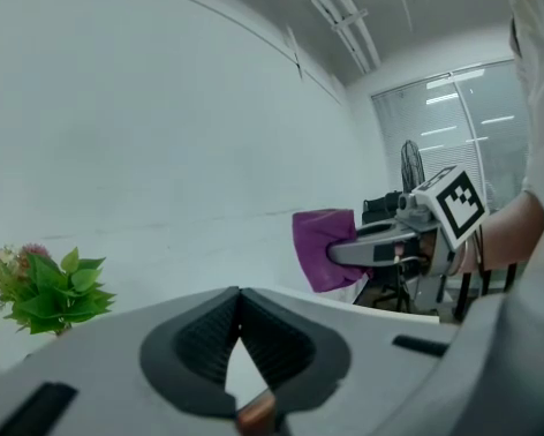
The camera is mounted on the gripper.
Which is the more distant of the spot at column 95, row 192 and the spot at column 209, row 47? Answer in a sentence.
The spot at column 209, row 47 is the more distant one.

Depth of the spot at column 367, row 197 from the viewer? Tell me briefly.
200.5 cm or so.

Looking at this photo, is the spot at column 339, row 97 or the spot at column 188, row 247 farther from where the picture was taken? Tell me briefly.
Farther: the spot at column 339, row 97

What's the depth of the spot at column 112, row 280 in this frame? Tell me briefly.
Maybe 31.3 cm.

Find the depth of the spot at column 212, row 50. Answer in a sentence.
The depth is 52.0 cm.

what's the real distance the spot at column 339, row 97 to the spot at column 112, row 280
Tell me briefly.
Close to 235.5 cm.

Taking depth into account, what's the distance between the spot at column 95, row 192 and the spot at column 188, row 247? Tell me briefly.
About 29.4 cm apart.

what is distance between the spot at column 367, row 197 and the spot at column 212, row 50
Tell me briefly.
Just about 208.3 cm.

